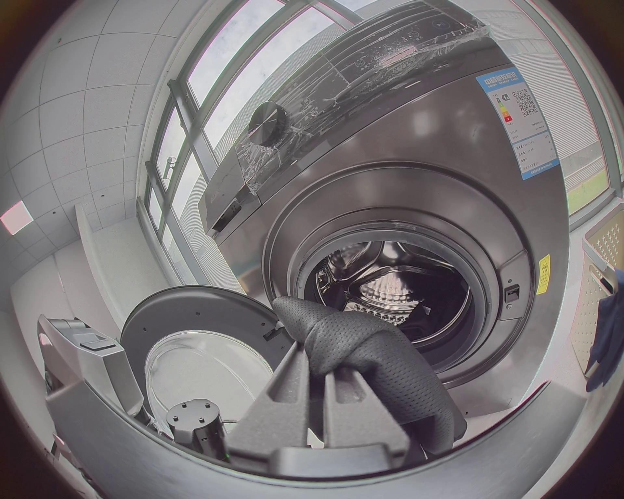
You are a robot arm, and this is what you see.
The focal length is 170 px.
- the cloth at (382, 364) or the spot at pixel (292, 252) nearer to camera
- The cloth at (382, 364) sits closer.
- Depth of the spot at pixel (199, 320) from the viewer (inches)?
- It's roughly 10.6 inches from the lens.
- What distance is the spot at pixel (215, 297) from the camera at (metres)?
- 0.285 metres from the camera.
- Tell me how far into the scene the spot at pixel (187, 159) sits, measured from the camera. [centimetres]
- The camera is 146.7 centimetres from the spot at pixel (187, 159).
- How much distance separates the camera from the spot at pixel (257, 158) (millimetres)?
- Roughly 212 millimetres.
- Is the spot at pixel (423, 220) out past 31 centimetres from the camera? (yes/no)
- no
